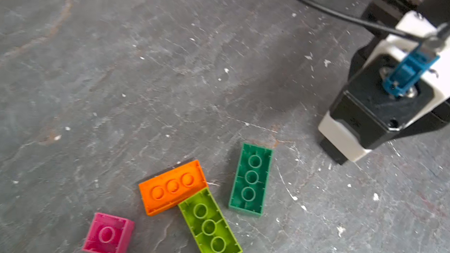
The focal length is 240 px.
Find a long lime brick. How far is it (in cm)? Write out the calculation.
Location: (219, 247)
Edge pixels: (194, 238), (226, 221)
Span in pixels = sqrt((226 - 194)**2 + (238 - 221)**2) = 36 px
True span ~ 3.2 cm
Distance = focal length * true span / span in pixels = 240 * 3.2 / 36 = 21.3 cm
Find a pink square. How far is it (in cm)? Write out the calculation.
Location: (111, 229)
Edge pixels: (89, 230), (129, 241)
Span in pixels = sqrt((129 - 89)**2 + (241 - 230)**2) = 41 px
True span ~ 3.7 cm
Distance = focal length * true span / span in pixels = 240 * 3.7 / 41 = 21.7 cm
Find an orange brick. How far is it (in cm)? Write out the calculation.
Location: (181, 183)
Edge pixels: (143, 201), (203, 174)
Span in pixels = sqrt((203 - 143)**2 + (201 - 174)**2) = 66 px
True span ~ 6.5 cm
Distance = focal length * true span / span in pixels = 240 * 6.5 / 66 = 23.6 cm
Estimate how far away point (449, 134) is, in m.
0.274
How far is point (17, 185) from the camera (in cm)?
25.7
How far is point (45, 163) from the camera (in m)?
0.266
